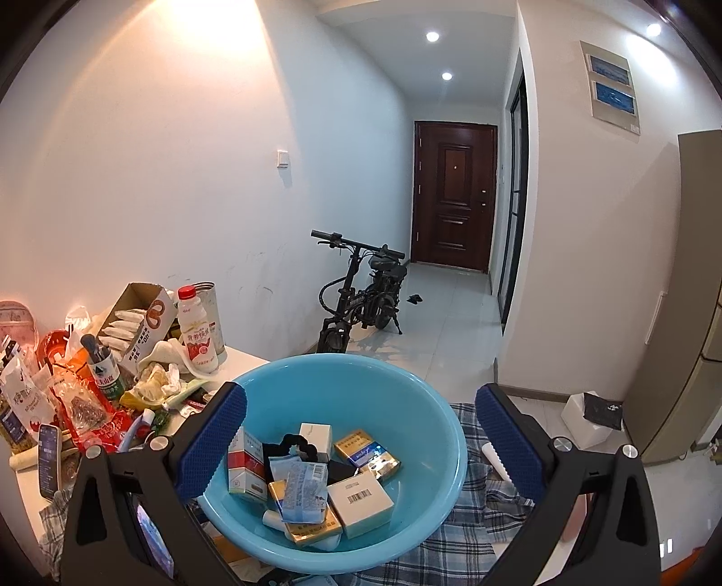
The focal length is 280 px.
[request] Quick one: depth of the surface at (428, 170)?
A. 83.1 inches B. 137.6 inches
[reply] B
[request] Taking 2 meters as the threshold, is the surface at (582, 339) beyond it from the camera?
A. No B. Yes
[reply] A
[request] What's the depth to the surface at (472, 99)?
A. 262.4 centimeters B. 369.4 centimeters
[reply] A
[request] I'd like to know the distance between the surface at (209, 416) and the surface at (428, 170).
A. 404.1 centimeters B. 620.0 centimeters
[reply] A
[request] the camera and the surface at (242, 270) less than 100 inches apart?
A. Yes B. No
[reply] A
